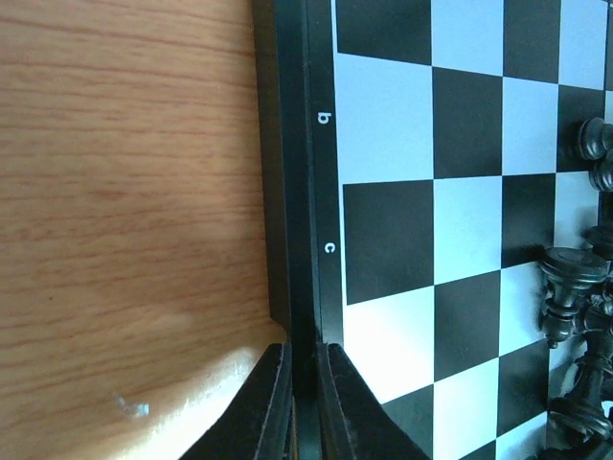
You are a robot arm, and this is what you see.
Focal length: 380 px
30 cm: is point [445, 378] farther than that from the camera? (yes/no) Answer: No.
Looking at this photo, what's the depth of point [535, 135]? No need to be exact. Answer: 14 cm.
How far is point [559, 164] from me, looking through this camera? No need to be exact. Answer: 14 cm.
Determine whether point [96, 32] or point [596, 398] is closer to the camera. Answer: Point [96, 32].
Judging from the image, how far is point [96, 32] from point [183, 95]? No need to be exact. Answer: 2 cm.
